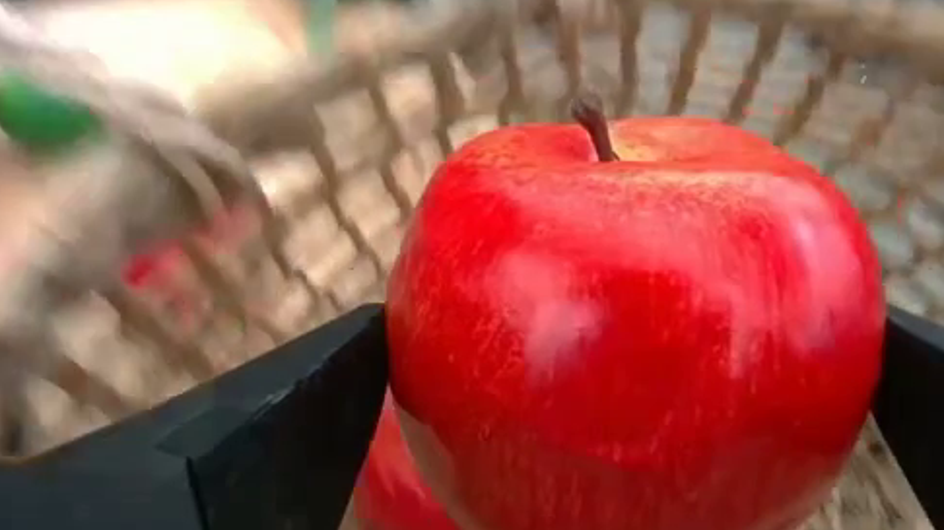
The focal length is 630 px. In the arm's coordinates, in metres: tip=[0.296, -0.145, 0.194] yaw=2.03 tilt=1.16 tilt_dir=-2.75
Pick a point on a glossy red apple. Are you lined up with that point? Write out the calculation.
Glossy red apple: pixel (638, 342)
Spot straight below the gripper: (619, 325)
Gap right in the image ≈ -0.006 m (measured in the arm's xy plane; from this camera angle, the point appears right of the landing spot)
Gap up in the image ≈ -0.023 m
Image right, in the arm's axes = (cos(yaw), sin(yaw)) = (cos(2.03), sin(2.03)) = (-0.443, 0.896)
Image up, in the arm's axes = (-sin(yaw), cos(yaw)) = (-0.896, -0.443)
Move = gap right × image right + gap up × image up = -0.006 × (-0.443, 0.896) + (-0.023) × (-0.896, -0.443) = (0.023, 0.005) m
Target = tip + move = (0.296, -0.145) + (0.023, 0.005) = (0.319, -0.140) m
Length of the move = √(0.023² + 0.005²) = 0.024 m
Lined up (within 0.02 m)? 0.024 ≥ 0.02, so no
